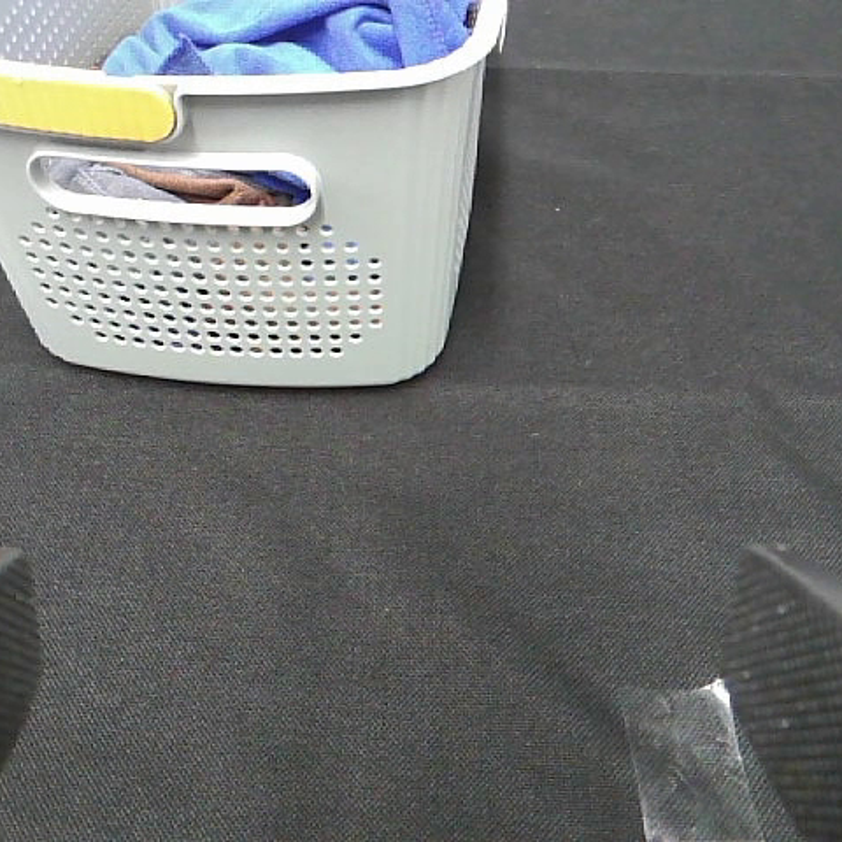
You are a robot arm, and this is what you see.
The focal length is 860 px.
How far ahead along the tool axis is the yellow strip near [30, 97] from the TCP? Looks like 24.6 cm.
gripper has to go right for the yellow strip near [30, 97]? No.
